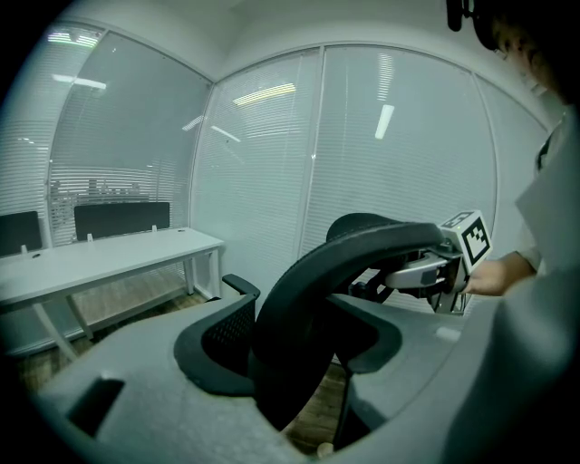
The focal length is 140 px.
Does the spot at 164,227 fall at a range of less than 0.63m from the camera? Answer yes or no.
No.
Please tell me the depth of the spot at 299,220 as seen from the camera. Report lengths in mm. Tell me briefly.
From the lens, the spot at 299,220 is about 798mm away.
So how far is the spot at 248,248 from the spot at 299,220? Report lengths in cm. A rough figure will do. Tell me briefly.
The estimated distance from the spot at 299,220 to the spot at 248,248 is 44cm.
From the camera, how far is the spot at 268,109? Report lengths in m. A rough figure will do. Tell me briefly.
The spot at 268,109 lies at roughly 0.78m from the camera.
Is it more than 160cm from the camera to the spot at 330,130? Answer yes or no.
No.
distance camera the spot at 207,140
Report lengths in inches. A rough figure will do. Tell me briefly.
Relative to the camera, the spot at 207,140 sits at a depth of 41in.
